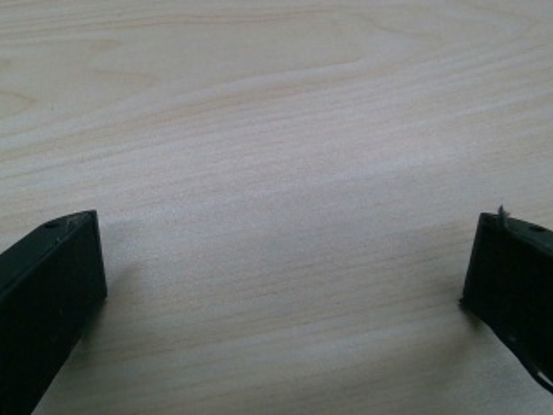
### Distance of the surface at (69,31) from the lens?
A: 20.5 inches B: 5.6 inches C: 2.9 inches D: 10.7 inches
B

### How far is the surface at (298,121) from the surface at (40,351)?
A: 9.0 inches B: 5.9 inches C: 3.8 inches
C

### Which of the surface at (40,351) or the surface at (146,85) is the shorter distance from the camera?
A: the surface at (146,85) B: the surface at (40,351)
B

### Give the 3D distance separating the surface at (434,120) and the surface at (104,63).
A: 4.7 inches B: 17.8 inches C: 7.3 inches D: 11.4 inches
A

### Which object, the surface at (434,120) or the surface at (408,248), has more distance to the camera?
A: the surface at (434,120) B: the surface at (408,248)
A

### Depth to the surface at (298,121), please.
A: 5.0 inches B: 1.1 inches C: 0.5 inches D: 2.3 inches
A

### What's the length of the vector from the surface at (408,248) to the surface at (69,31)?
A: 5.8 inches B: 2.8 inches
A

